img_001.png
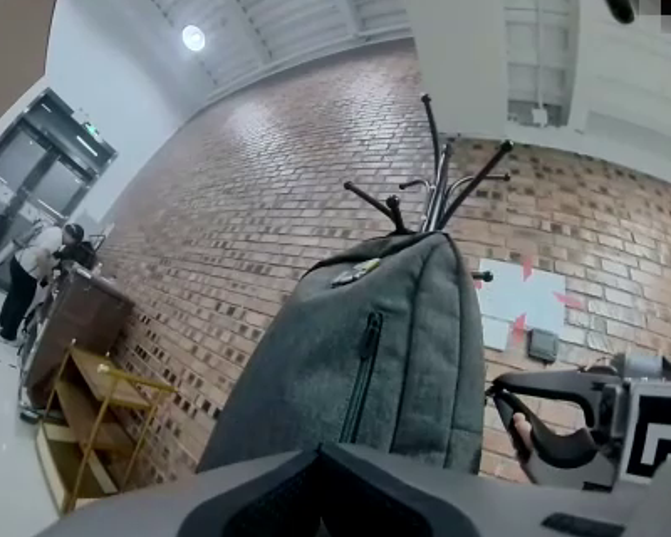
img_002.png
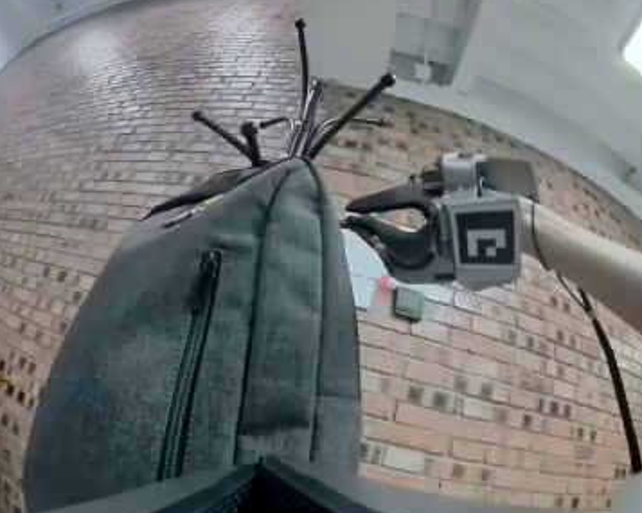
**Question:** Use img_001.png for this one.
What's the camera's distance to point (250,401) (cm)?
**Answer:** 21.2 centimeters

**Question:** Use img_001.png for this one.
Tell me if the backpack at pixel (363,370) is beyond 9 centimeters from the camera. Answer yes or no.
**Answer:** Yes

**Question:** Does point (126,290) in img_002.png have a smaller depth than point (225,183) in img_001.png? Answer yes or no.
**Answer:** Yes

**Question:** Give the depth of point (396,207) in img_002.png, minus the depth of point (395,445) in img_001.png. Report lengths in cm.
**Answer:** 14.6 centimeters

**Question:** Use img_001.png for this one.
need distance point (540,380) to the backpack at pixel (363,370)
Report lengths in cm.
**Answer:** 14.9 centimeters

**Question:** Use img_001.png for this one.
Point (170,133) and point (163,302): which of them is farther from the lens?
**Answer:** Point (170,133)

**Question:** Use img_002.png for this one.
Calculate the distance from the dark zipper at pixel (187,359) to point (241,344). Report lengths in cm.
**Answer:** 3.2 centimeters

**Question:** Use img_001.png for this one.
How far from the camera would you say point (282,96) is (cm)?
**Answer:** 276.7 centimeters

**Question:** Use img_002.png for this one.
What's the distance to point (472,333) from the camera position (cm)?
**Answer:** 76.6 centimeters

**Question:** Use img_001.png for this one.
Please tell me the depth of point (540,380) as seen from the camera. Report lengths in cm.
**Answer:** 16.2 centimeters

